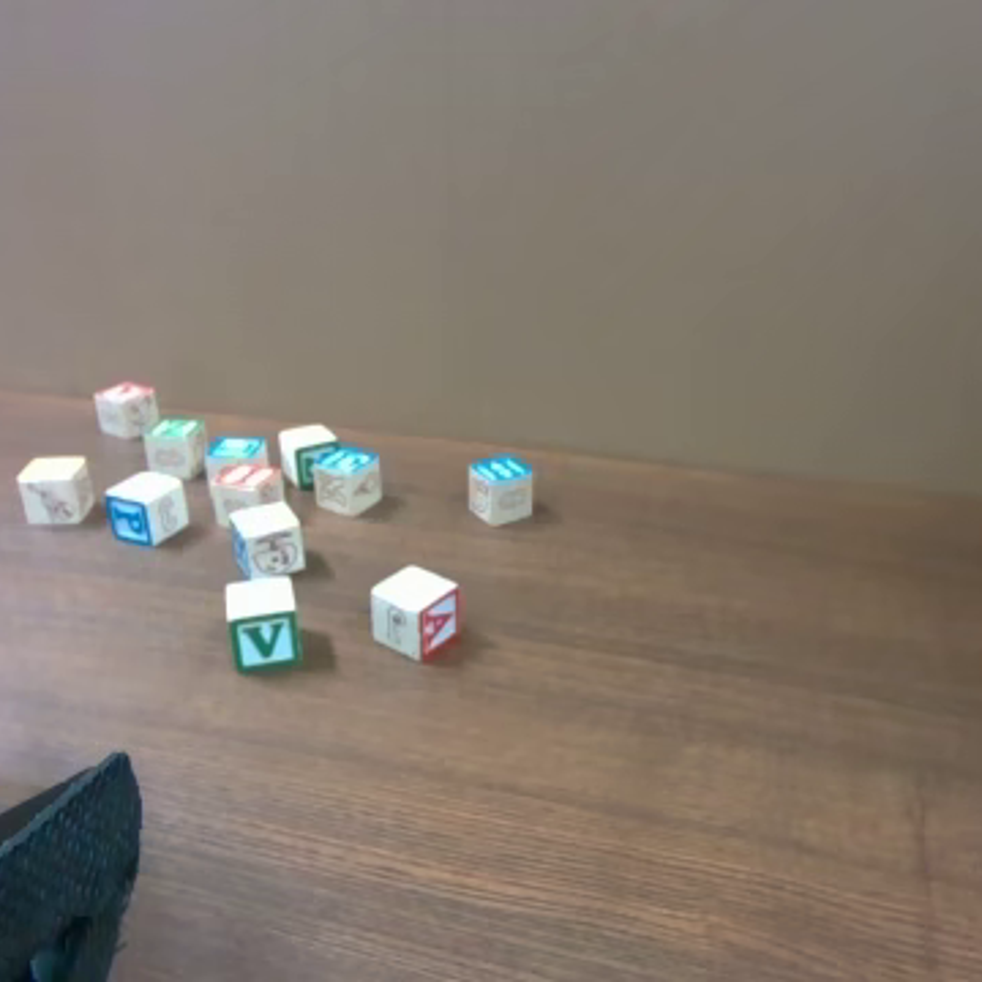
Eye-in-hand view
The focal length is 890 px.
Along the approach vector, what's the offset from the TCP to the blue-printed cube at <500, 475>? around 16 inches
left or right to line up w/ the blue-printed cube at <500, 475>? left
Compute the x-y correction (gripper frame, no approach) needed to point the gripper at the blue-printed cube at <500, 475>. left: 2 inches, down: 6 inches
